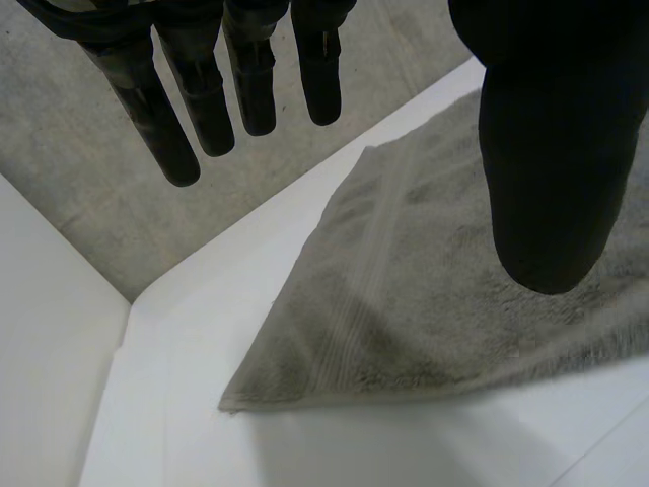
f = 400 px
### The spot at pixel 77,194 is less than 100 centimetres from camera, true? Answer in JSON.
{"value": true}

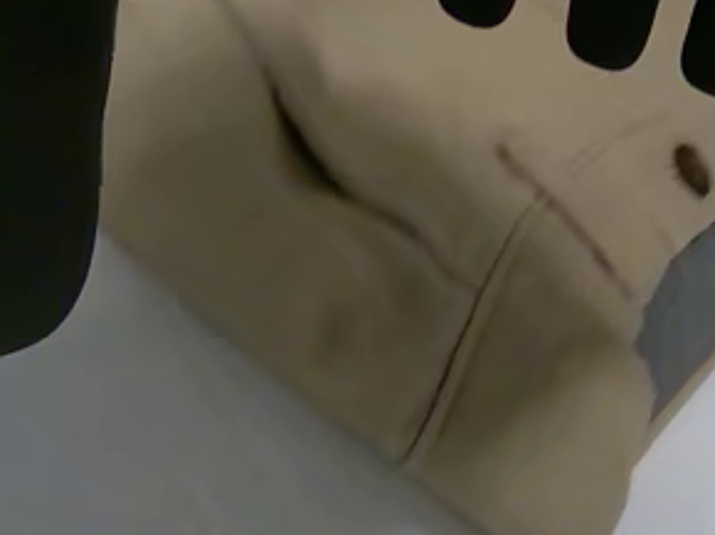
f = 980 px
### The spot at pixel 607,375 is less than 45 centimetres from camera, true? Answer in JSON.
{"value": true}

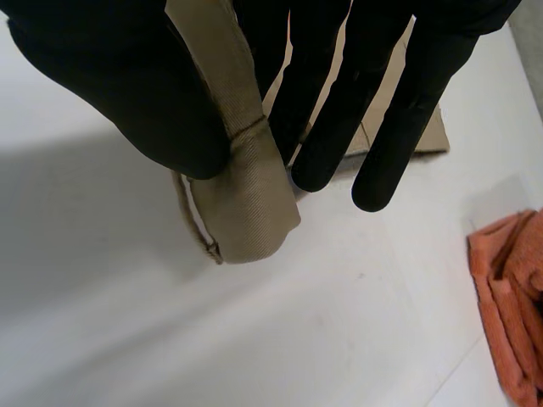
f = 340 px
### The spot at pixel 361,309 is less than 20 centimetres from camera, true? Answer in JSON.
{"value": false}

